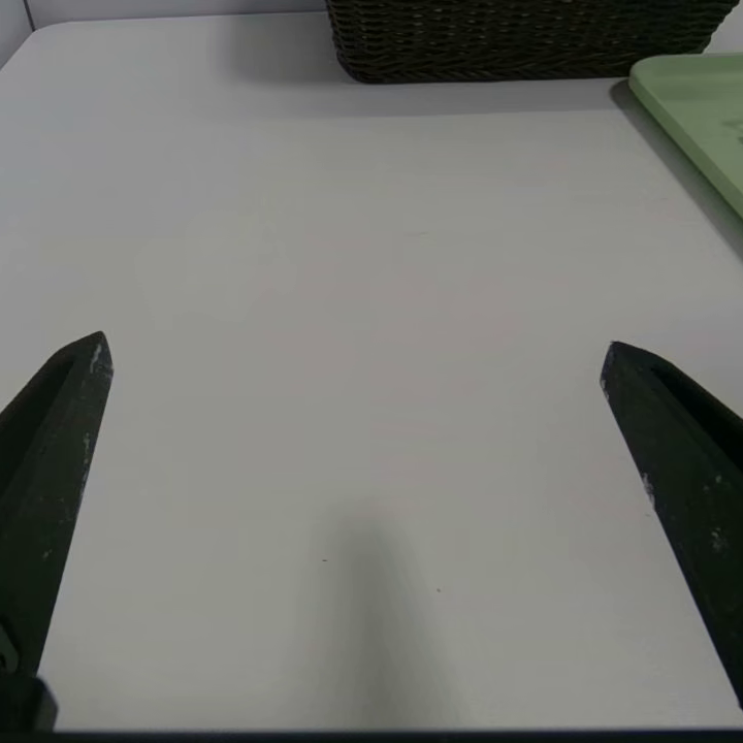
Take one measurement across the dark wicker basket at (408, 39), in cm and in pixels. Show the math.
Actual size ≈ 23.5 cm
Edge pixels: (333, 41), (708, 41)
Apparent size = 708 - 333 = 375 px
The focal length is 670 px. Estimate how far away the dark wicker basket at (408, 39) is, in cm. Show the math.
Depth = focal length × actual size / apparent size = 670 × 23.5 / 375 = 42.0 cm
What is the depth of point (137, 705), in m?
0.17
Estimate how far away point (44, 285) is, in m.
0.30
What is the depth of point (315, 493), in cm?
21.1
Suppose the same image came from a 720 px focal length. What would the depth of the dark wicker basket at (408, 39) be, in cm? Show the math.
Depth = focal length × actual size / apparent size = 720 × 23.5 / 375 = 45.1 cm
